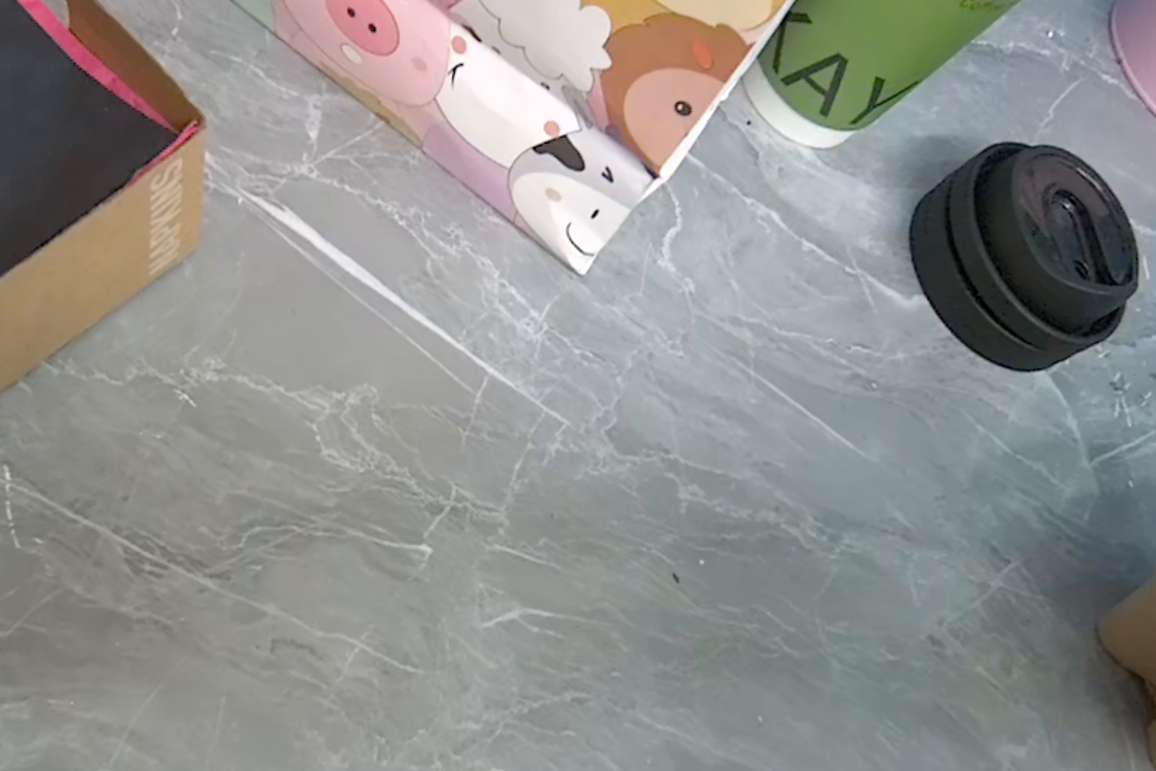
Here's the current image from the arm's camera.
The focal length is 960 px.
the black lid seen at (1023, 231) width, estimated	88 millimeters
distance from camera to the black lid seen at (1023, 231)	379 millimeters
